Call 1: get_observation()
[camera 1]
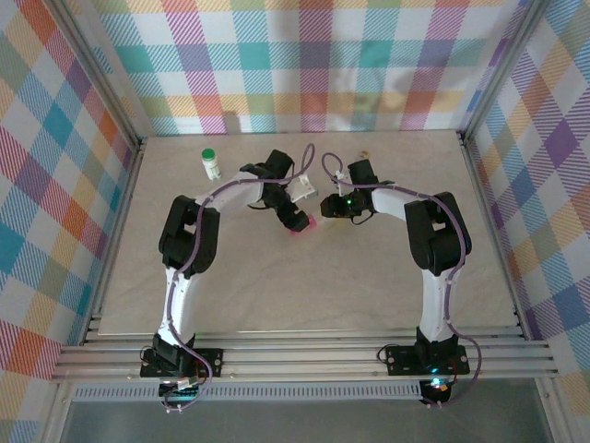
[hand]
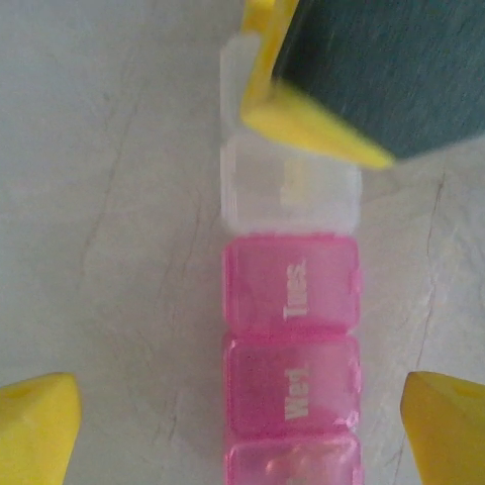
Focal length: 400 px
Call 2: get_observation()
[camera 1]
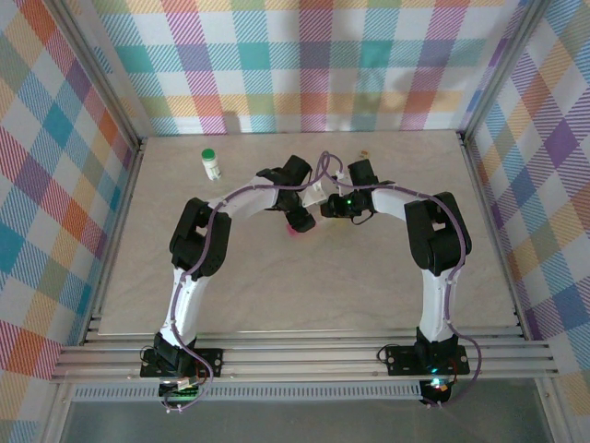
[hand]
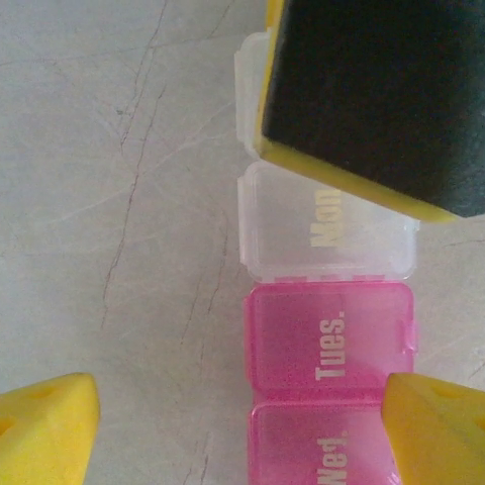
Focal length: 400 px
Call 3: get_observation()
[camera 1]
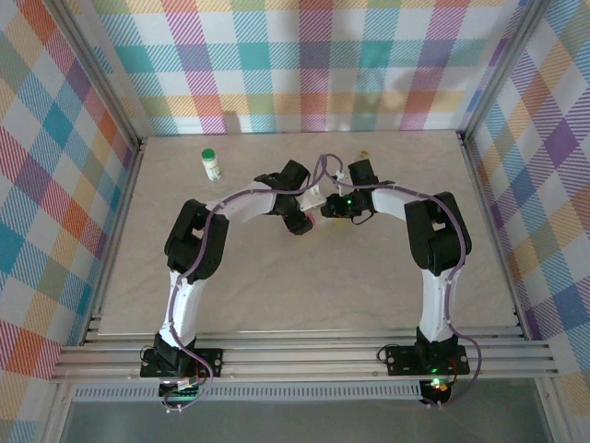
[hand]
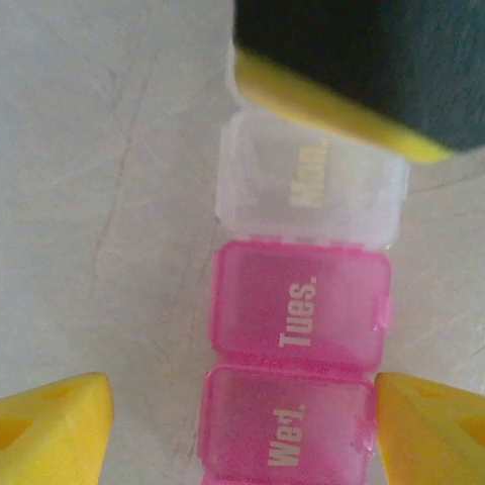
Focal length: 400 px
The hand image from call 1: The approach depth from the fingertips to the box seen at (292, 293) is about 2.7 cm.
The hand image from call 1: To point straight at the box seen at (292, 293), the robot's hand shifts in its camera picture up.
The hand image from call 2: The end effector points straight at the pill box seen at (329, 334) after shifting 2.1 cm right and 1.2 cm up.
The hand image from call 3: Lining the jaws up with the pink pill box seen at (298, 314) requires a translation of 1.3 cm right and 1.9 cm up.
